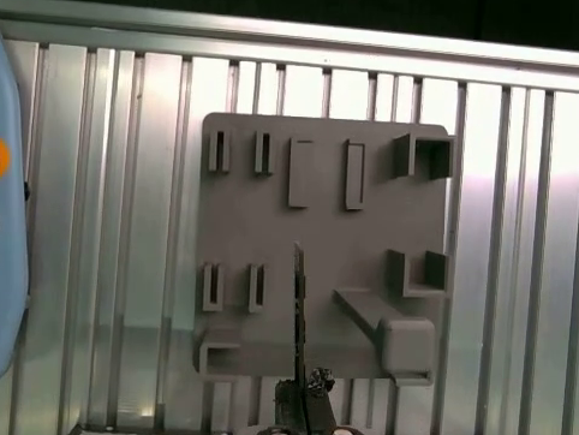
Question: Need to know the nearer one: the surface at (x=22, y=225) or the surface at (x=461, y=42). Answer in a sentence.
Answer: Between the surface at (x=22, y=225) and the surface at (x=461, y=42), the one closer to the camera is the surface at (x=22, y=225).

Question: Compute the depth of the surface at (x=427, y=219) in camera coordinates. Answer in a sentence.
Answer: The range from the camera to the surface at (x=427, y=219) is 16.0 inches.

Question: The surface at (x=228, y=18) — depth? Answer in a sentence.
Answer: From the viewpoint of this photo, the surface at (x=228, y=18) is 15.3 inches away.

